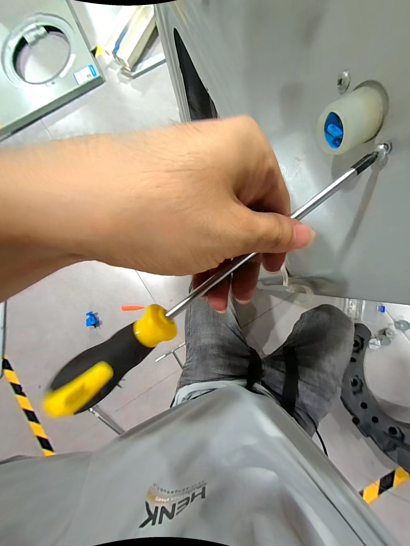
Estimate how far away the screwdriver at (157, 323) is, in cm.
11.8
